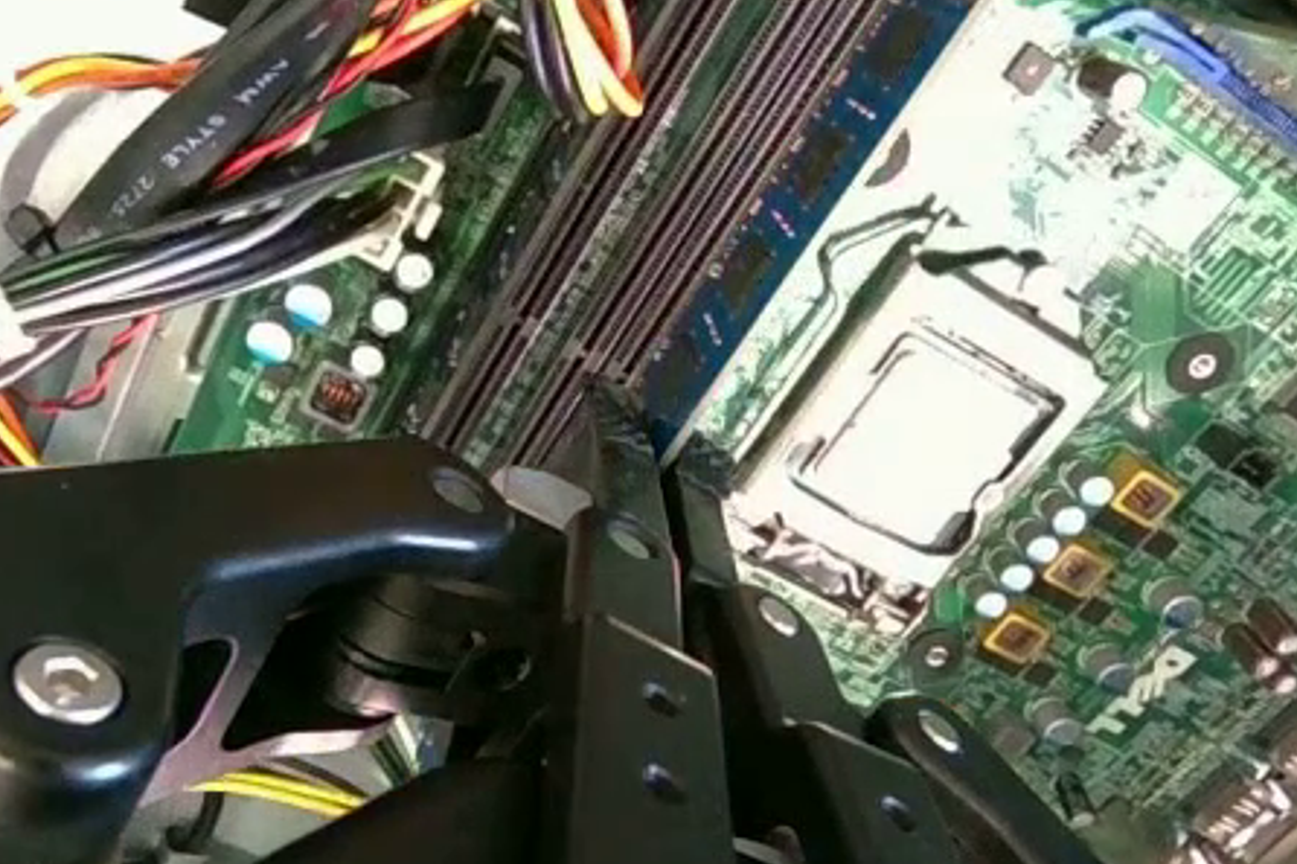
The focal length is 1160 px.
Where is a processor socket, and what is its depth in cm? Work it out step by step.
Pixel: (946, 391)
Edges: (834, 553), (1010, 300)
Size in pixels = sqrt((1010 - 834)^2 + (553 - 300)^2) = 308 px
Actual size: about 5.5 cm
Depth = focal length * actual size / size in pixels = 1160 * 5.5 / 308 = 20.7 cm
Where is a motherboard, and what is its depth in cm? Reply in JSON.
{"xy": [1036, 266], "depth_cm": 19.3}
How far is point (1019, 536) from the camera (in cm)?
22.0
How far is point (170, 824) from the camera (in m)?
0.275
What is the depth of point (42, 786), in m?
0.066
